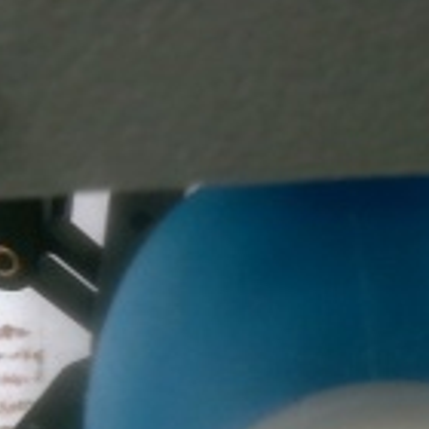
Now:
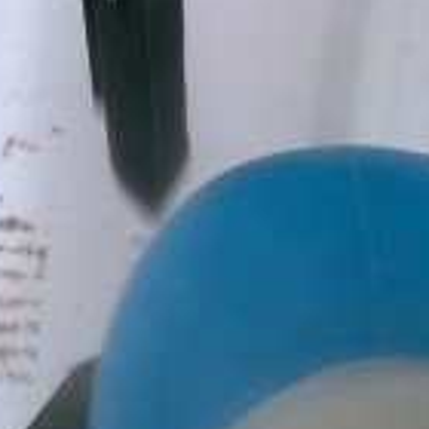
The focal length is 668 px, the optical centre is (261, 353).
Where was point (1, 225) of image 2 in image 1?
out of view
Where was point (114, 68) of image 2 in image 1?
moved
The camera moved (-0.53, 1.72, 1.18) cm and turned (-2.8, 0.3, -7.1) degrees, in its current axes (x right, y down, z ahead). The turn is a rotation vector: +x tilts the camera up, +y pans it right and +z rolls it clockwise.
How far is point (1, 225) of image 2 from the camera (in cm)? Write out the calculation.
Same point in image 1: out of view, so can't triangulate
Depth by eye ≈ 28.5 cm
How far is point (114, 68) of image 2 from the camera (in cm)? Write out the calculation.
Same point in image 1: it moved, so can't triangulate
Depth by eye ≈ 11.2 cm
